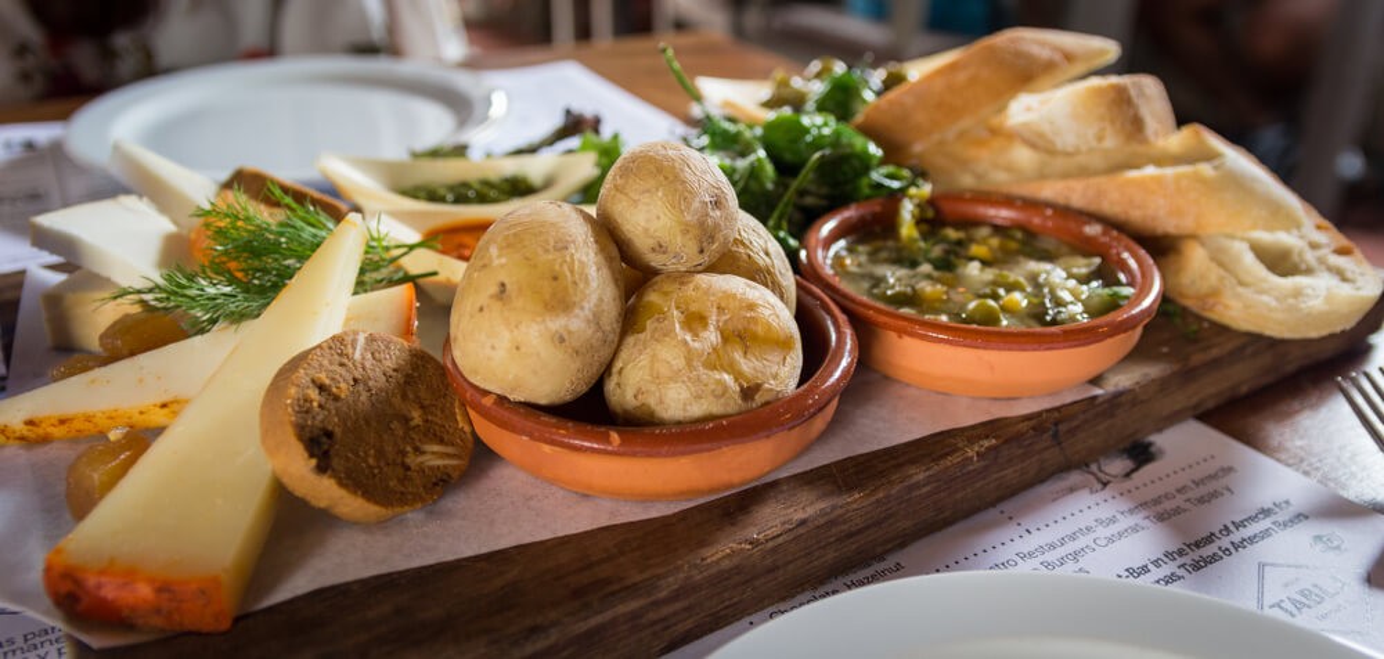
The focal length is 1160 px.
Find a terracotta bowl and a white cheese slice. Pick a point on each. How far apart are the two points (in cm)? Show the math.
Terracotta bowl: pixel (671, 449), depth ≈ 28.6 cm
White cheese slice: pixel (202, 478), depth ≈ 28.5 cm
Difference across the image ≈ 11.5 cm
Depth difference = 28.6 − 28.5 = 0.1 cm
Straight-line distance = √(difference across the image² + depth difference²) = √(11.5² + 0.1²) = 11.5 cm
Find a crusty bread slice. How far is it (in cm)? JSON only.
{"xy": [1179, 191], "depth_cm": 39.9}
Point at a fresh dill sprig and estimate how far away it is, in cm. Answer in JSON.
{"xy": [258, 260], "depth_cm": 35.4}
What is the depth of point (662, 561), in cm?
28.7
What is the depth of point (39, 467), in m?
0.317
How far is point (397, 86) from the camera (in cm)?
63.5
